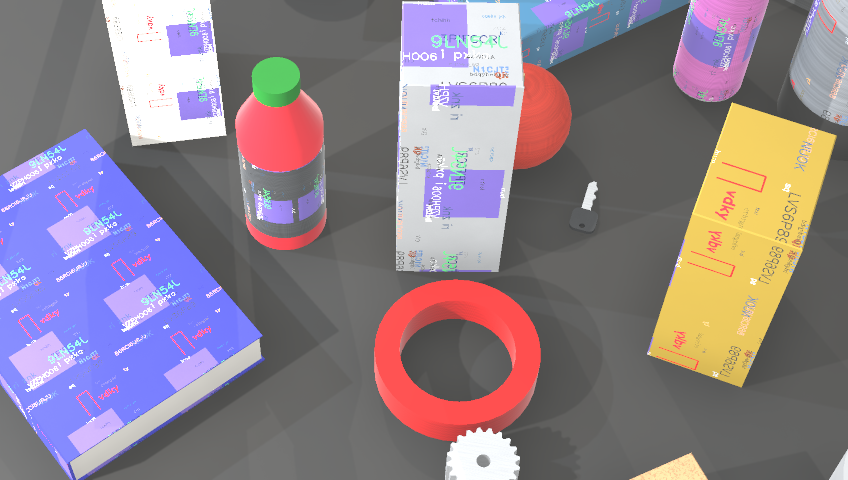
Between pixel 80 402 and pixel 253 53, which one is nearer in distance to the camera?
pixel 80 402

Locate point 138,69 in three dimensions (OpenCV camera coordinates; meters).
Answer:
(-0.195, -0.116, 1.016)

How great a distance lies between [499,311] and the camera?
0.99 m

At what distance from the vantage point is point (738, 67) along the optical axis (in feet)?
3.59

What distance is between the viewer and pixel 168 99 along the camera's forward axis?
41.24 inches

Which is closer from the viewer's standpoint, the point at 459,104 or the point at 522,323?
the point at 459,104

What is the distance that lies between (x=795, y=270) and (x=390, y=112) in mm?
315

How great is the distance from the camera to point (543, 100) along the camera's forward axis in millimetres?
1035

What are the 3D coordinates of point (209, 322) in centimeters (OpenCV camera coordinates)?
(-13.9, 5.4, 96.7)

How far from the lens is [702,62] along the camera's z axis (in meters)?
1.09

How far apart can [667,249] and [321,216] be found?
24.5cm

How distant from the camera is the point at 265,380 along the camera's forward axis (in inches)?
38.63

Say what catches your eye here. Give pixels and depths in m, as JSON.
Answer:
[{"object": "box", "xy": [456, 133], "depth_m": 0.904}, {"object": "key", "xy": [585, 213], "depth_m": 1.062}]

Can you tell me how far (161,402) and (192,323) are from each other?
5.7cm

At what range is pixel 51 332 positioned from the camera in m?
0.96

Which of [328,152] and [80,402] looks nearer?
[80,402]

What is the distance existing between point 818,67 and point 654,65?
0.14 m

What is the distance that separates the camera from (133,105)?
104.6cm
